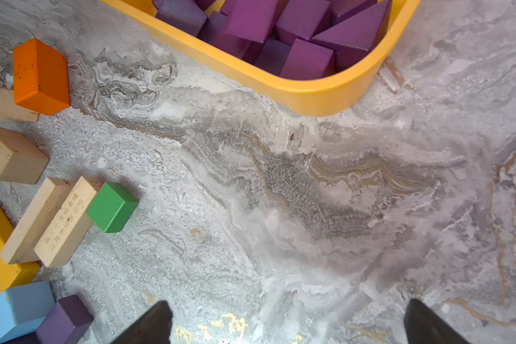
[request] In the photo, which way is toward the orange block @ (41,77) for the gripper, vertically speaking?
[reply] Up
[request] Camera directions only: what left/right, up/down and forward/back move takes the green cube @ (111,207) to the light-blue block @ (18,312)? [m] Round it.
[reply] Left by 0.07 meters; down by 0.08 meters; back by 0.01 meters
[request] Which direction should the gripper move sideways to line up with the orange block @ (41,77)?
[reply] Left
